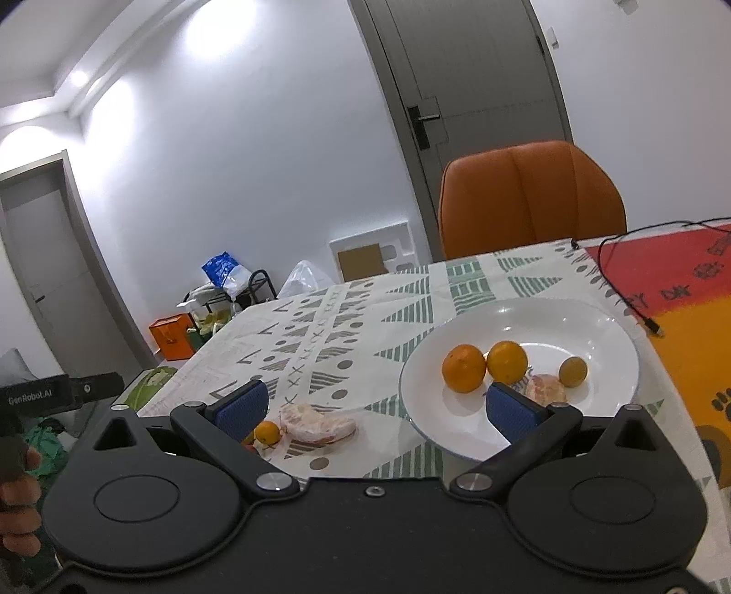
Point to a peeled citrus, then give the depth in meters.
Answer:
(545, 388), 0.242 meters

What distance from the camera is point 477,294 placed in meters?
0.45

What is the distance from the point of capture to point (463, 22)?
123.7 centimetres

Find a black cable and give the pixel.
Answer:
(652, 325)

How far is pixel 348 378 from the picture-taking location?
0.38m

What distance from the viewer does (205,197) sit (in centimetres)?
192.1

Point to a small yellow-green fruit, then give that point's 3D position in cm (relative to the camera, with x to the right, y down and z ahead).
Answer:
(573,371), at (16.5, 5.8, 24.6)

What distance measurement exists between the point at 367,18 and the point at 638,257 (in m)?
1.71

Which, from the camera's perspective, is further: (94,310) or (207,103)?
(94,310)

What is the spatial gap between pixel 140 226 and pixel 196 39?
1.42m

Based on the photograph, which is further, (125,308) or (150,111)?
(125,308)

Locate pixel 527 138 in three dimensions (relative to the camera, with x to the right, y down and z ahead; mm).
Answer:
(769, -823, 1458)

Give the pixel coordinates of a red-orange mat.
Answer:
(676, 292)

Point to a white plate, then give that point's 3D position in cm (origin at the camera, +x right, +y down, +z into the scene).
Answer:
(539, 315), at (16.9, 1.4, 32.4)

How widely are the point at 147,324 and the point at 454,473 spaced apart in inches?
118.48

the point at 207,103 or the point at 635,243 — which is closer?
the point at 635,243

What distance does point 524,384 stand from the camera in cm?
28.0

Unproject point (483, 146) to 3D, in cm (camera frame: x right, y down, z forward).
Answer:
(54.3, -77.7, 152.8)

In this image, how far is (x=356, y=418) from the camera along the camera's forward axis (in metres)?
0.32

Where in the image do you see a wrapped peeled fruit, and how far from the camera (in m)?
(315, 427), 0.299 m

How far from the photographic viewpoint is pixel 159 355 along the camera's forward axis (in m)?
2.52

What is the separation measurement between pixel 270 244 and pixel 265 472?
81.41 inches

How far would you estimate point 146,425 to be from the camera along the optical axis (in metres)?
0.07
